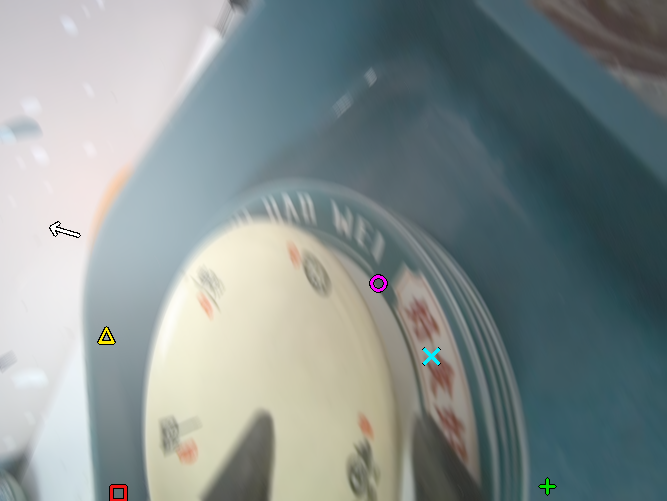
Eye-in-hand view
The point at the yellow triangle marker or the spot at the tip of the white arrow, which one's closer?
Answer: point at the yellow triangle marker
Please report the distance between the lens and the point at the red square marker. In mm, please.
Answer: 176
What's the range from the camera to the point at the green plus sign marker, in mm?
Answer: 125
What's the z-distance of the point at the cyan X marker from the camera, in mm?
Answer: 109
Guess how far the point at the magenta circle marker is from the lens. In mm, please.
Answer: 123
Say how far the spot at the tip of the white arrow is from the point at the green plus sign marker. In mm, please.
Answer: 418
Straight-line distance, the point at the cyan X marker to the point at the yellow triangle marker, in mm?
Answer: 192
